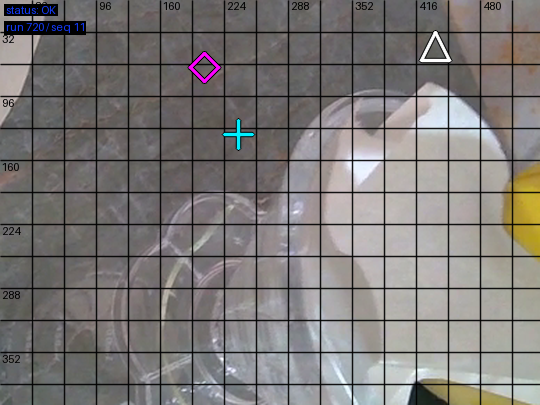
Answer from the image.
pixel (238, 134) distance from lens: 15 inches.
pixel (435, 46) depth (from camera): 24 inches.
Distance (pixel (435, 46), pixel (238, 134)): 13 inches.
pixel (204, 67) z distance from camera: 15 inches.
